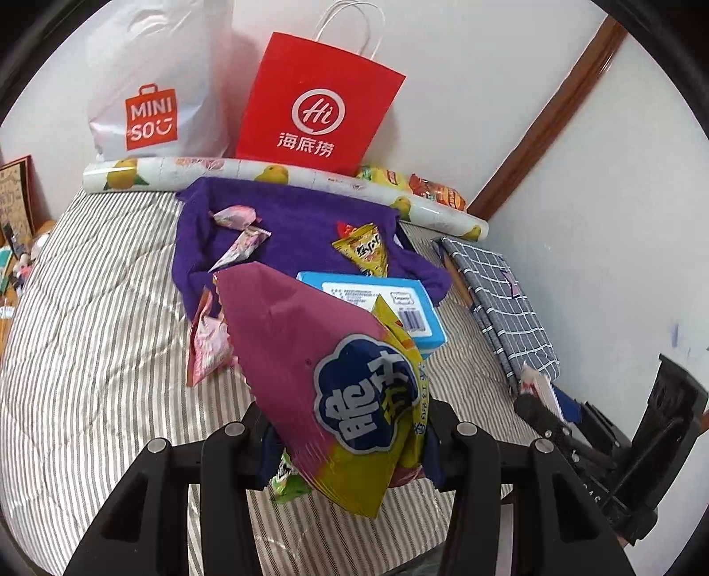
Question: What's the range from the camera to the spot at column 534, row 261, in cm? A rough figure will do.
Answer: Approximately 62cm

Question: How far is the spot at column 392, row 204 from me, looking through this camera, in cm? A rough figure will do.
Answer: Approximately 48cm

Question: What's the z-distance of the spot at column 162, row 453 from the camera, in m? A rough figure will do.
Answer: Approximately 0.06m

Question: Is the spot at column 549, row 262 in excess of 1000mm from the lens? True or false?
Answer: False

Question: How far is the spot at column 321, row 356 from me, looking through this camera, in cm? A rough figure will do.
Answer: Approximately 8cm

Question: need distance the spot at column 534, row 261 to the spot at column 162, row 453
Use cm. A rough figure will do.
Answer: Approximately 81cm

